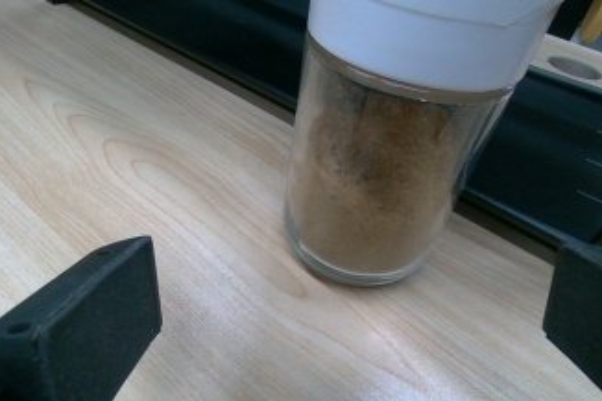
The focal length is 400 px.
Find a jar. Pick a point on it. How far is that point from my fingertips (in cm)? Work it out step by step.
Where the fingertips would meet: pixel (346, 245), depth ≈ 11.2 cm
Jar: pixel (396, 121), depth ≈ 8.3 cm
Ahead = object depth - fingertip depth = 8.3 - 11.2 = -2.9 cm
Right of the fingertips ≈ 0.8 cm
Down from the fingertips ≈ -2.7 cm
Distance = sqrt(ahead^2 + right^2 + down^2) = sqrt((-2.9)^2 + 0.8^2 + (-2.7)^2) = 4.0 cm
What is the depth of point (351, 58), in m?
0.077
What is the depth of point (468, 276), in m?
0.134
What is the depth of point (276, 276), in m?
0.122
